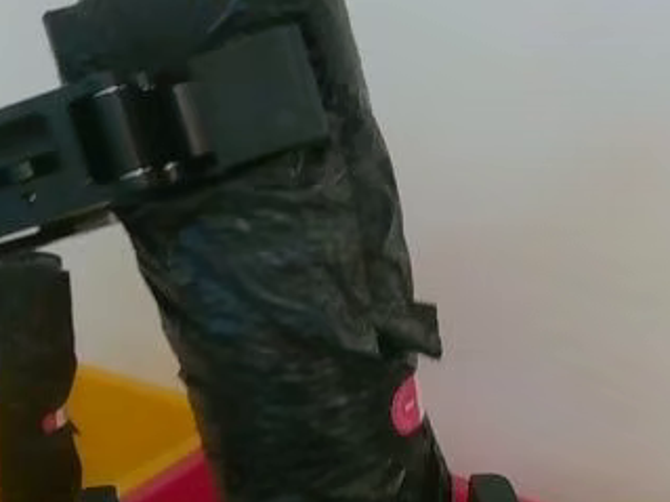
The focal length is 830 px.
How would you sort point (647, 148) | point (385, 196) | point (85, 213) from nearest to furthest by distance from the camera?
point (85, 213)
point (385, 196)
point (647, 148)

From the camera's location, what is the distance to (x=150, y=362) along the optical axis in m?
0.58

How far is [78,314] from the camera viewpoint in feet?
1.98

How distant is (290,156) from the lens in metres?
0.14

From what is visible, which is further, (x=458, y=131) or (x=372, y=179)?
(x=458, y=131)

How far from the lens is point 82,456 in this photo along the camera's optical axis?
20.52 inches

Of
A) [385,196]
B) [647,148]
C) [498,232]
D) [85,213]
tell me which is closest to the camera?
[85,213]

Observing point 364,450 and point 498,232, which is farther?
point 498,232

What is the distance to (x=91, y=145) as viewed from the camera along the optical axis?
0.432 feet

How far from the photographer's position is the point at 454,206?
467mm

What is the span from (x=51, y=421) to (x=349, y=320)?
1.091 feet

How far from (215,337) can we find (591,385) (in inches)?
13.57

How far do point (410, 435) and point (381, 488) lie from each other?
0.039ft

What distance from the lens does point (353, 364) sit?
0.494 feet

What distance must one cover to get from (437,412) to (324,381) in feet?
1.17

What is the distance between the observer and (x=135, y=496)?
382 mm

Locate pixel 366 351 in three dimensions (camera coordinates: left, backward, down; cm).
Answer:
(-0.6, -15.1, 1.8)

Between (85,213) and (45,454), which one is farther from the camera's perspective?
(45,454)

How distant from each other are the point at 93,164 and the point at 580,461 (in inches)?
15.50

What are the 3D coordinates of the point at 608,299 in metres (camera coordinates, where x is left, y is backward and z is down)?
(-0.140, -0.440, 0.026)

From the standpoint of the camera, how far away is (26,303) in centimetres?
40.4

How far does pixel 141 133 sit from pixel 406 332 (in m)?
0.06

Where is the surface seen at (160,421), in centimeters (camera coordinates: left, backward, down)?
(10.6, -49.1, 10.3)
